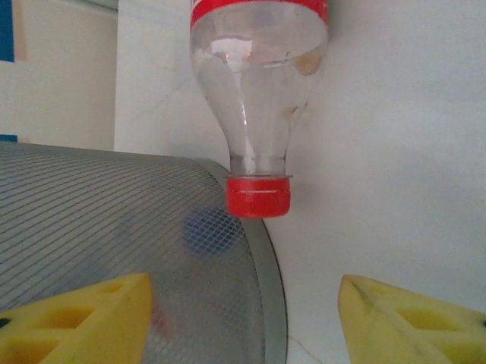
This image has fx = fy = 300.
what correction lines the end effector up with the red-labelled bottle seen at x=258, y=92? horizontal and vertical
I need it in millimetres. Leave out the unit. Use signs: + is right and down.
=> (+5, -50)
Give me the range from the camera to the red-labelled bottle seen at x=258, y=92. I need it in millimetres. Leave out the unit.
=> 122
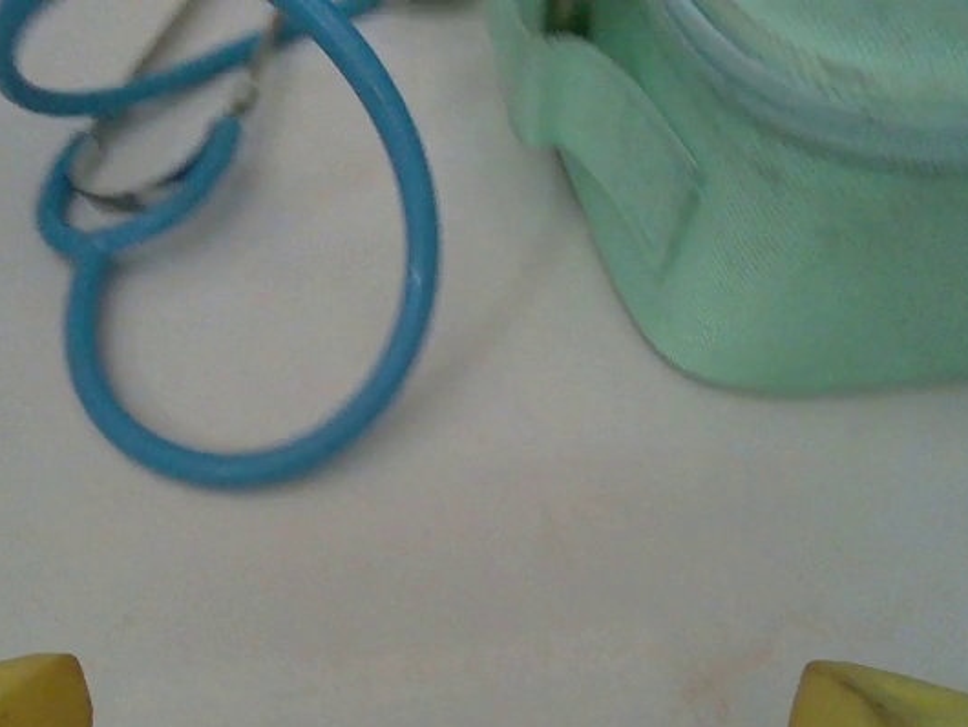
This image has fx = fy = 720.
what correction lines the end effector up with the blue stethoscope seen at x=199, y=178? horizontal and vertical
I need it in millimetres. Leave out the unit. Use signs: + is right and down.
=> (-73, -45)
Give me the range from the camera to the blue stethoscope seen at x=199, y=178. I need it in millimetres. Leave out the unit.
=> 216
